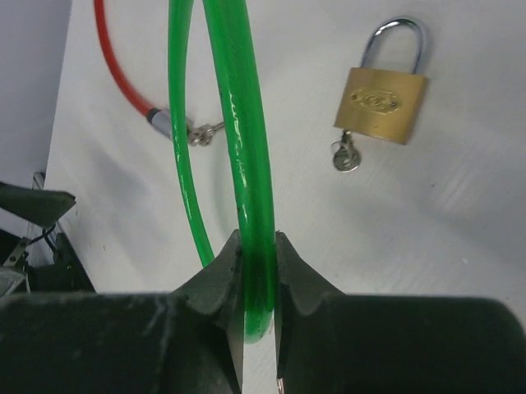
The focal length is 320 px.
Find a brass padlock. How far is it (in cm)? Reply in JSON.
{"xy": [380, 103], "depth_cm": 19.2}
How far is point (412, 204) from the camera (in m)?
0.198
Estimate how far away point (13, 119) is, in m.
0.653
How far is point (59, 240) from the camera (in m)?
0.604
